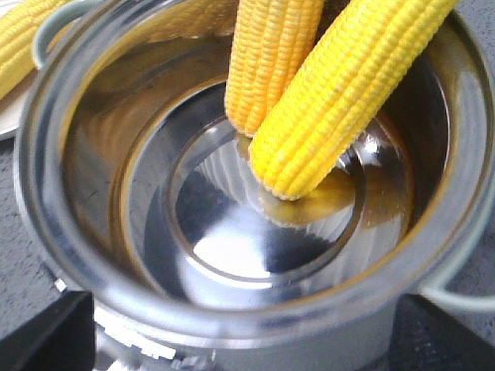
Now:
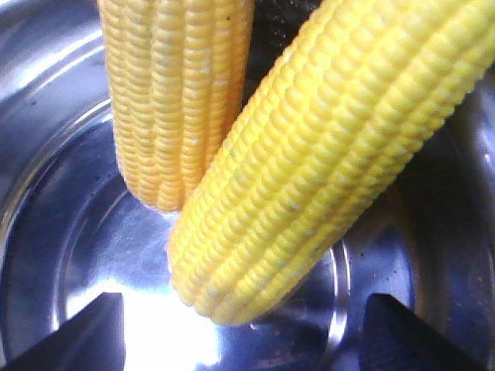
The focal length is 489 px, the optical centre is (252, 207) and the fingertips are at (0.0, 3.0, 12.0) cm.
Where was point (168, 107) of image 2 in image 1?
[271, 44]
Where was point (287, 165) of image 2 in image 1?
[338, 64]
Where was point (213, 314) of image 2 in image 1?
[277, 181]
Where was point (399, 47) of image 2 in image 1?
out of view
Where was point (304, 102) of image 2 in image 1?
[350, 27]
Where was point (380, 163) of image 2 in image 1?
[387, 63]
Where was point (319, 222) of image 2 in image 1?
[351, 102]
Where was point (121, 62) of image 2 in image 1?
[250, 17]
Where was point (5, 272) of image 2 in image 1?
[141, 161]
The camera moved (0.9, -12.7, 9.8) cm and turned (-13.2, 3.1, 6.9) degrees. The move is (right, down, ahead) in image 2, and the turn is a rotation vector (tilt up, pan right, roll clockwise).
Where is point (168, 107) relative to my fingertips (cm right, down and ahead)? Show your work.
In image 1: (271, 44)
Lens distortion: small
With the camera's turn undone = (271, 44) rotated by (13.2, -3.1, -6.9) degrees = (216, -94)
Parallax in y = -94 - 107 = -201 px
Pixels from centre = -94 - 207 = -301 px
Depth = (focal length * move down - pixels from centre * move ahead) / parallax = (489 * (-12.7) - (-301) * 9.8) / (-201) = (-6210.3 - (-2949.8)) / (-201) = -3260.5 / (-201) = 16.2 cm
Right of the camera = (x - centre x) * depth / focal length = (168 - 252) * 16.2 / 489 = -2.8 cm
Down from the camera = (y - centre y) * depth / focal length = (107 - 207) * 16.2 / 489 = -3.3 cm
Offset = (right, down, depth) - fingertips = (-2.8, -3.3, 16.2) - (0.0, 3.0, 12.0) = (-2.8, -6.3, 4.2) cm
Between the fingers? no
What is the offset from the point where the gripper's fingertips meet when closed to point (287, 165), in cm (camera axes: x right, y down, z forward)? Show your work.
In image 1: (338, 64)
Lens distortion: small
With the camera's turn undone = (338, 64) rotated by (13.2, -3.1, -6.9) degrees = (292, -77)
Parallax in y = -77 - 165 = -242 px
Pixels from centre = -77 - 207 = -284 px
Depth = (focal length * move down - pixels from centre * move ahead) / parallax = (489 * (-12.7) - (-284) * 9.8) / (-242) = (-6210.3 - (-2783.2)) / (-242) = -3427.1 / (-242) = 14.2 cm
Right of the camera = (x - centre x) * depth / focal length = (287 - 252) * 14.2 / 489 = 1.0 cm
Down from the camera = (y - centre y) * depth / focal length = (165 - 207) * 14.2 / 489 = -1.2 cm
Offset = (right, down, depth) - fingertips = (1.0, -1.2, 14.2) - (0.0, 3.0, 12.0) = (1.0, -4.2, 2.2) cm
Between the fingers? no
